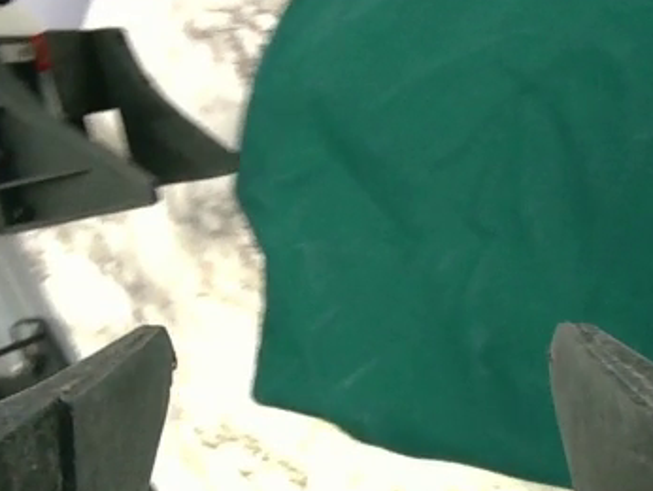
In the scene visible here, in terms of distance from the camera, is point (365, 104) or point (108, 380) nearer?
point (108, 380)

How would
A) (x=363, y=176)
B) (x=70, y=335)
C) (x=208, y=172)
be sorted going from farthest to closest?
(x=70, y=335) > (x=208, y=172) > (x=363, y=176)

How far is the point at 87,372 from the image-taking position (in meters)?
0.116

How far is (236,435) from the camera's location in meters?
0.489

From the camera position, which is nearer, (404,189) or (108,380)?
(108,380)

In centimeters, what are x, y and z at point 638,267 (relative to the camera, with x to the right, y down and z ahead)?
(10.0, 0.7, 23.1)

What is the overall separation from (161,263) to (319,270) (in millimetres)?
283

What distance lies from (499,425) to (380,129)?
0.143 metres

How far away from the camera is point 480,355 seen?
26.9cm

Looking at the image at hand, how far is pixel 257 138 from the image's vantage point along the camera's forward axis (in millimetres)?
398

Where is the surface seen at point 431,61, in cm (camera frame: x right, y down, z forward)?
(4.5, -7.8, 31.4)

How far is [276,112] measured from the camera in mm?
389

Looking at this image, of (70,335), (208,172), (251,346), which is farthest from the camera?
(70,335)

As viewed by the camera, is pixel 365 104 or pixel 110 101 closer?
pixel 365 104

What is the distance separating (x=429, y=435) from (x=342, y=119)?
0.502 feet

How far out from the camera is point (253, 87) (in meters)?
0.406

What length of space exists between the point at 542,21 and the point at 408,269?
110 mm

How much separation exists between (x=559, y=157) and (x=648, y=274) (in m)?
0.055

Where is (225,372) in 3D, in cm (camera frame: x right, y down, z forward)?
(-6.7, 8.6, 50.8)

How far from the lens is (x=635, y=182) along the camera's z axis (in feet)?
0.770

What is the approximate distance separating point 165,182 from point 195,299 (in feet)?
0.370

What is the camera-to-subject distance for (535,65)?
27.3 centimetres

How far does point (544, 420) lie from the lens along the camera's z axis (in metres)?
0.248
